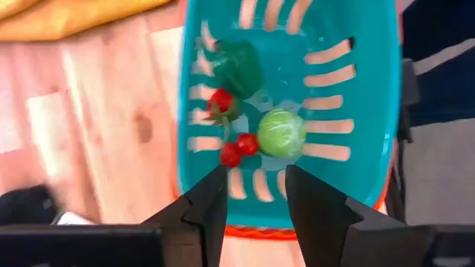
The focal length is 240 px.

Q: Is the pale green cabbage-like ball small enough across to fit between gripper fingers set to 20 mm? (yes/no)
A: No.
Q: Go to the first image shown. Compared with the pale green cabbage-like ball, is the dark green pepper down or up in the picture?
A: Up.
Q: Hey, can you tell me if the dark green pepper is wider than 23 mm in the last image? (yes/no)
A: Yes.
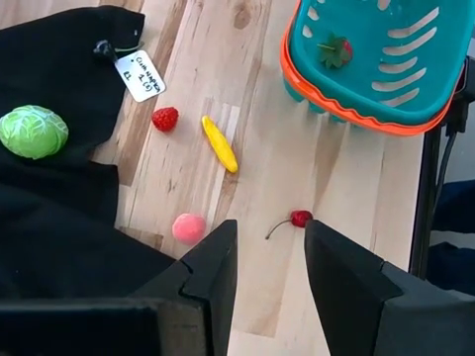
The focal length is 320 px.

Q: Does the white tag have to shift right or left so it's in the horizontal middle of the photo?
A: Right.
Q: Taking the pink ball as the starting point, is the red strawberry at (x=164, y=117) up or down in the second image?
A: Up.
